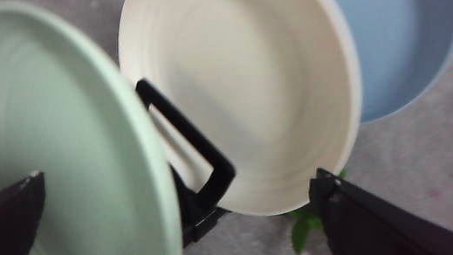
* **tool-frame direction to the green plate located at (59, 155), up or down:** down
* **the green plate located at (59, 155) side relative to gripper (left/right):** left
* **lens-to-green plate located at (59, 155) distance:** 223 mm
